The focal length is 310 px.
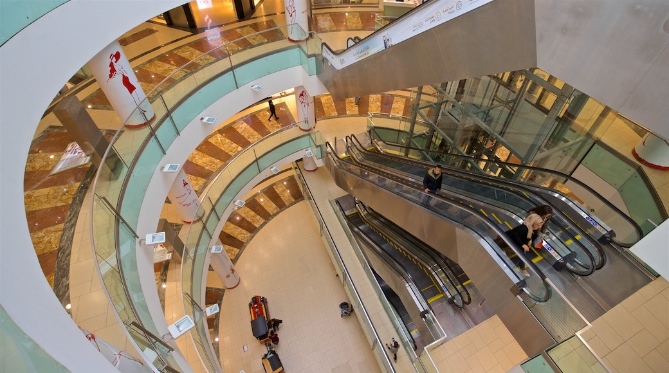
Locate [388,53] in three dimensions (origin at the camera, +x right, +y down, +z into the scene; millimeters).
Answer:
(1084, -2661, 6219)

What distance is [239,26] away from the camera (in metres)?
11.7

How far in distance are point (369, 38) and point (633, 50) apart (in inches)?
194

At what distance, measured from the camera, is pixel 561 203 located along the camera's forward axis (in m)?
5.62

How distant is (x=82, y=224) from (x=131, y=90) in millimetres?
2583

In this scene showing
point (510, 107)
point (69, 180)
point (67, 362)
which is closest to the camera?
point (67, 362)

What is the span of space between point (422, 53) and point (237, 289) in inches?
382

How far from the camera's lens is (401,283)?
8688 mm

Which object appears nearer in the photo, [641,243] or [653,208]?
[641,243]

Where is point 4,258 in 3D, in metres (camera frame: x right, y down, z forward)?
(-2.57, 0.56, 2.43)

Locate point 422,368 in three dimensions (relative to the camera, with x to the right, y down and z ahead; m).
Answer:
(1.80, 3.71, 6.36)

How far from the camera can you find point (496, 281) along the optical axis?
5.14 meters

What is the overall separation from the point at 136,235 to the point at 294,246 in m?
7.81

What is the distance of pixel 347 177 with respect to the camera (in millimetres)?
9734

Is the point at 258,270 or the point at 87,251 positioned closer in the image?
the point at 87,251

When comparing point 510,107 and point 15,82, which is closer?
point 15,82

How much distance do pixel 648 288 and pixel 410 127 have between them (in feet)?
23.7

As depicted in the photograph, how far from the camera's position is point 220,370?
7023mm

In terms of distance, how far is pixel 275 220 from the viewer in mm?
13219

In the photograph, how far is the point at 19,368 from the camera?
1976 mm

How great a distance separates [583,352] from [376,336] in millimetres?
4936

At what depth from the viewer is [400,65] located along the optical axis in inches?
237

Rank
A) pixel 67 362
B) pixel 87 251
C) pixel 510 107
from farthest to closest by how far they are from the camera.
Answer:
pixel 510 107 → pixel 87 251 → pixel 67 362
